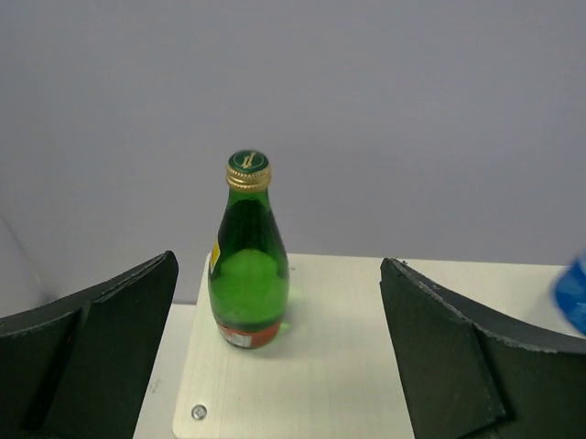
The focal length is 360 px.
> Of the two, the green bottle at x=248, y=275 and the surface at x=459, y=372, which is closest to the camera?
the surface at x=459, y=372
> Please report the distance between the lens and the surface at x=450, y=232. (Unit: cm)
64.2 centimetres
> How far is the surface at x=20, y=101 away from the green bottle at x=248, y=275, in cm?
43.4 centimetres
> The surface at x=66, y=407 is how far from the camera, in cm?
7.9 centimetres
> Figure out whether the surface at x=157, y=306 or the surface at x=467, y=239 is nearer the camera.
the surface at x=157, y=306
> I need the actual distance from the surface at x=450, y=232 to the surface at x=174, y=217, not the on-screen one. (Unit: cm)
48.7 centimetres
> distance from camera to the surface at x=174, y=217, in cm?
60.8 centimetres
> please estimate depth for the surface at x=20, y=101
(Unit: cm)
47.1 centimetres
